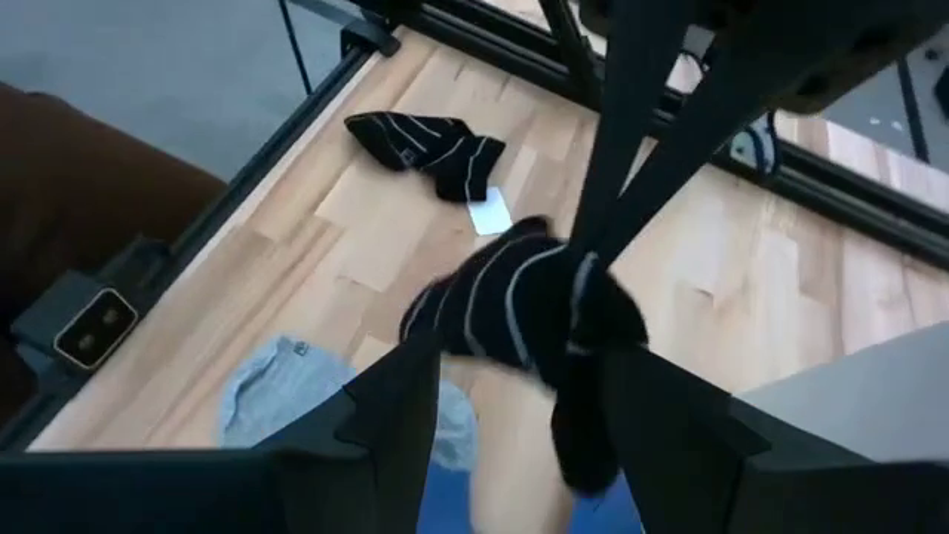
Question: In the end effector's frame, where vertically is the black striped sock @ (510, 303) compared with the gripper's line of pointing (centimetres)? Number only. Count up as positive.
Answer: 0.8

Question: how much further does the gripper need to advance to be level with the black striped sock @ (510, 303)
I need it in centimetres. Number only.
Answer: 0.9

